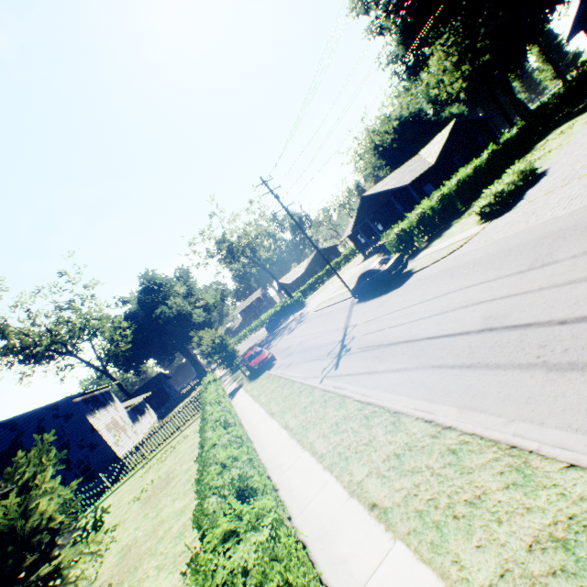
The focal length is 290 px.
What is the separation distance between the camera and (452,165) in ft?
99.3

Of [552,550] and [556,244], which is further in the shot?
[556,244]

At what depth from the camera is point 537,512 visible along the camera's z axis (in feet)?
10.7

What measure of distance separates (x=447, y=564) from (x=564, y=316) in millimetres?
4933

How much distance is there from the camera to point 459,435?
4.85 meters

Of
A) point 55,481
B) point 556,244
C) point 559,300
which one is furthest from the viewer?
point 55,481

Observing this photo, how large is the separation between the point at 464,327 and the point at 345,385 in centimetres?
416

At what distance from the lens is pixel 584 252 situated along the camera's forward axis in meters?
7.02

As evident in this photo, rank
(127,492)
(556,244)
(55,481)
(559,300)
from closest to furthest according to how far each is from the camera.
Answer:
1. (559,300)
2. (556,244)
3. (55,481)
4. (127,492)

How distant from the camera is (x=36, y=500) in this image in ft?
28.6

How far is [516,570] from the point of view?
2963mm

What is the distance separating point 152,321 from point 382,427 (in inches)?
2474

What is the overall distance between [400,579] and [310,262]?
217 ft

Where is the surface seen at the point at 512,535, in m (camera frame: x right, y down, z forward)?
(2.41, 2.66, 3.23)

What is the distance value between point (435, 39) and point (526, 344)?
5372 cm

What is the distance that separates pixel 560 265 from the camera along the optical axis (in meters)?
7.25

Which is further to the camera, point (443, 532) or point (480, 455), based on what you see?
point (480, 455)

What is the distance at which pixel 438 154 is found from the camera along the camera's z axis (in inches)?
1153

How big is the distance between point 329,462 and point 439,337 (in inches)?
179

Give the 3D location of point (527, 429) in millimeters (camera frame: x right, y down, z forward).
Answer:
(3409, 1981, 4270)

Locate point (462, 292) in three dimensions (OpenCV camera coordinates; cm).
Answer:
(569, -5, 987)

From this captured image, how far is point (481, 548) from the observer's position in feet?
10.9

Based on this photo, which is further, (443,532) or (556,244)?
(556,244)
